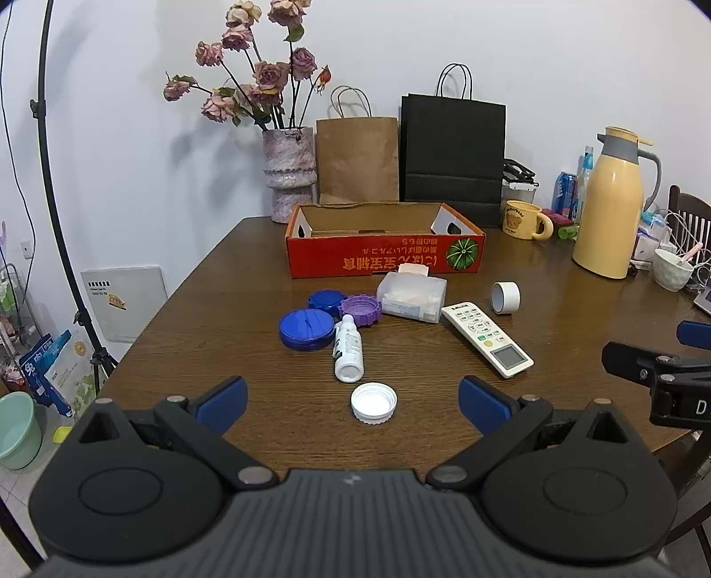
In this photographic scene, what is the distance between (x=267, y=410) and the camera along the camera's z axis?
0.960 feet

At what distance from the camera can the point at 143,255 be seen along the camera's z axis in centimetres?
95.9

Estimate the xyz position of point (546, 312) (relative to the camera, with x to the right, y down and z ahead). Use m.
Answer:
(0.288, 0.024, 0.437)

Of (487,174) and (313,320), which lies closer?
(313,320)

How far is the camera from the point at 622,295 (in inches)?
18.95

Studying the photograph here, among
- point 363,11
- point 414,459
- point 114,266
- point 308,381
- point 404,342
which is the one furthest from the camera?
point 114,266

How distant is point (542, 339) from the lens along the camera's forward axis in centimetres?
37.9

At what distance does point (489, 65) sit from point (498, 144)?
25.6cm

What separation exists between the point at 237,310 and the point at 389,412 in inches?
10.71

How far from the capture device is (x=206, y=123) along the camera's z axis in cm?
77.0

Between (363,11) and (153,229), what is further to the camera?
(153,229)

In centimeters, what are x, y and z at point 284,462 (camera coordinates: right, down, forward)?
(-5.6, 13.5, 24.2)

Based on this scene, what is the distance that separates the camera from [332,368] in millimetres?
346

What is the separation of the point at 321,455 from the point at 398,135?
0.764 metres

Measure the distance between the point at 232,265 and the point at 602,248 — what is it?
732 millimetres

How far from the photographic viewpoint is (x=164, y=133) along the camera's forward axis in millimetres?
771

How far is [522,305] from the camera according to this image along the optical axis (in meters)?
0.456

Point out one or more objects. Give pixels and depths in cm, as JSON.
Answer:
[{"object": "red cardboard box", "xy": [382, 260], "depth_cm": 52.6}, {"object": "wooden table", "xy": [222, 276], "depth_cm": 54.7}]
